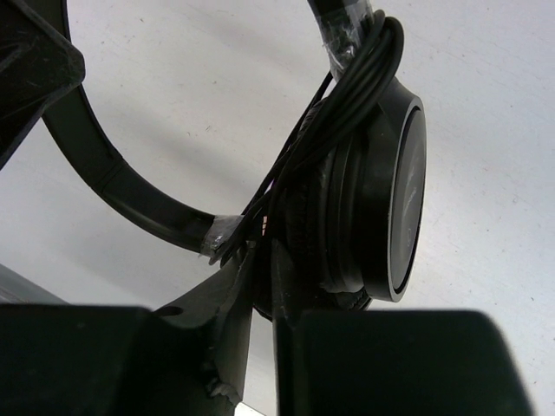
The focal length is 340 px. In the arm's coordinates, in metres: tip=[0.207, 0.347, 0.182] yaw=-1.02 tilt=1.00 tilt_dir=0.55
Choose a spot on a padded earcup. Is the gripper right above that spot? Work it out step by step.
Padded earcup: at (307, 195)
Where the gripper would land: (263, 251)
Offset right in the picture ≈ 0.018 m
Offset up in the picture ≈ 0.021 m
Picture right, in the arm's axes = (cos(yaw), sin(yaw)) = (cos(-1.02), sin(-1.02)) = (0.523, -0.852)
Picture up, in the arm's axes = (-sin(yaw), cos(yaw)) = (0.852, 0.523)
Move = offset right · picture right + offset up · picture up = 0.018 · (0.523, -0.852) + 0.021 · (0.852, 0.523) = (0.027, -0.004) m
Goal = tip + move = (0.207, 0.347) + (0.027, -0.004) = (0.234, 0.343) m
Distance to move = √(0.027² + (-0.004)²) = 0.027 m
Lined up (within 0.02 m)? 0.027 ≥ 0.02, so no
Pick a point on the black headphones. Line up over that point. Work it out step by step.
Black headphones: at (343, 184)
Where the gripper would land: (263, 251)
Offset right in the picture ≈ 0.030 m
Offset up in the picture ≈ 0.025 m
Picture right, in the arm's axes = (cos(yaw), sin(yaw)) = (cos(-1.02), sin(-1.02)) = (0.523, -0.852)
Picture up, in the arm's axes = (-sin(yaw), cos(yaw)) = (0.852, 0.523)
Move = offset right · picture right + offset up · picture up = 0.030 · (0.523, -0.852) + 0.025 · (0.852, 0.523) = (0.037, -0.012) m
Goal = tip + move = (0.207, 0.347) + (0.037, -0.012) = (0.244, 0.335) m
Distance to move = √(0.037² + (-0.012)²) = 0.039 m
Lined up already (within 0.02 m)? 0.039 ≥ 0.02, so no
